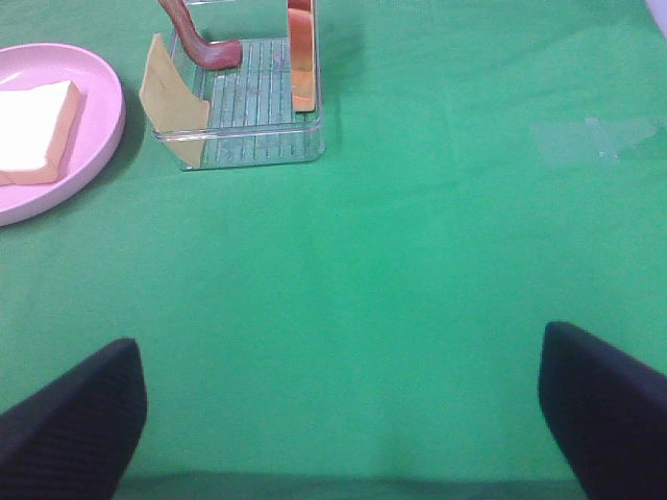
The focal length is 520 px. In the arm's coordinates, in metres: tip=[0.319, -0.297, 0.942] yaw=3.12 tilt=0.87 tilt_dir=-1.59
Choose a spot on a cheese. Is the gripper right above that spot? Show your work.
Cheese: pixel (38, 115)
Going straight down, the gripper lands at: (325, 459)
Gap right in the image ≈ -0.246 m
Gap up in the image ≈ 0.274 m
Image right, in the arm's axes = (cos(yaw), sin(yaw)) = (cos(3.12), sin(3.12)) = (-1.000, 0.022)
Image up, in the arm's axes = (-sin(yaw), cos(yaw)) = (-0.022, -1.000)
Move = gap right × image right + gap up × image up = -0.246 × (-1.000, 0.022) + 0.274 × (-0.022, -1.000) = (0.240, -0.279) m
Goal = tip + move = (0.319, -0.297) + (0.240, -0.279) = (0.559, -0.576) m
Length of the move = √(0.240² + (-0.279)²) = 0.368 m
Lined up (within 0.02 m)? 0.368 ≥ 0.02, so no
